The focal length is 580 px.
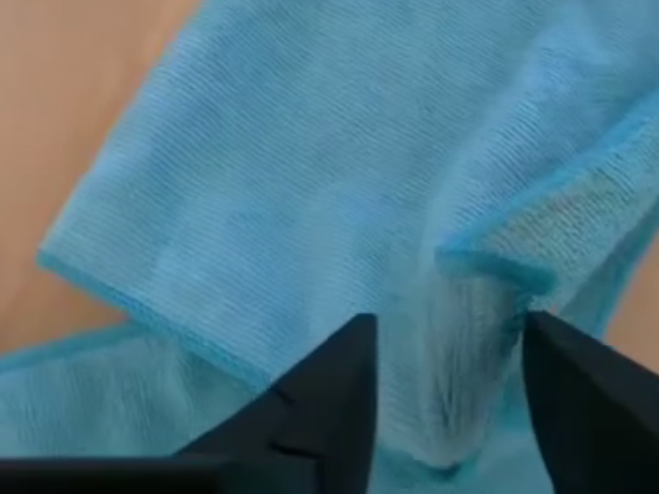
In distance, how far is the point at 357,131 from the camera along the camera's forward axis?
0.657 ft

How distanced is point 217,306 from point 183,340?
15 mm

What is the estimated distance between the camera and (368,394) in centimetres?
8.6

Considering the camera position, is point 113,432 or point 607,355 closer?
point 607,355

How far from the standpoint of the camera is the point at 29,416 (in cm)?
19.8

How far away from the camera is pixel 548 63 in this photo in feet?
0.63

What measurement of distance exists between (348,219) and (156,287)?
0.213ft

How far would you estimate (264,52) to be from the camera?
0.671 feet

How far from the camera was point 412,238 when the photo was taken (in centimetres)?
18.8

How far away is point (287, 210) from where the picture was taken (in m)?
0.20

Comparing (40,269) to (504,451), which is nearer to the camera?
(504,451)

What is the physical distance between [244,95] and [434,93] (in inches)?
2.58

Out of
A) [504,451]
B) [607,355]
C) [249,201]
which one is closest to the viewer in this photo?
[607,355]

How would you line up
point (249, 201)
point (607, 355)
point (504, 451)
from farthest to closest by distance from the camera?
point (249, 201), point (504, 451), point (607, 355)

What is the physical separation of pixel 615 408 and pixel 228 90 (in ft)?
0.55

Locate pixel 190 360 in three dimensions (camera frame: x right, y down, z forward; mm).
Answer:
(-45, 37, 196)

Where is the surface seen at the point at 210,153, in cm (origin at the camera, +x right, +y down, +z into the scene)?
(-3.9, -3.2, 20.0)

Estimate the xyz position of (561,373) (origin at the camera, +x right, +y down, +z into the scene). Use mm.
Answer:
(34, 19, 82)

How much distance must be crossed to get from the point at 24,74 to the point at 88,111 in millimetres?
30

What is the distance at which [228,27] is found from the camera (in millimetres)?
203

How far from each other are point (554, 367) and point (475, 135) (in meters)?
0.12

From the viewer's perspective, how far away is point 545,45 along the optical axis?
197 millimetres

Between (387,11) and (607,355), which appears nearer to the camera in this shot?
(607,355)
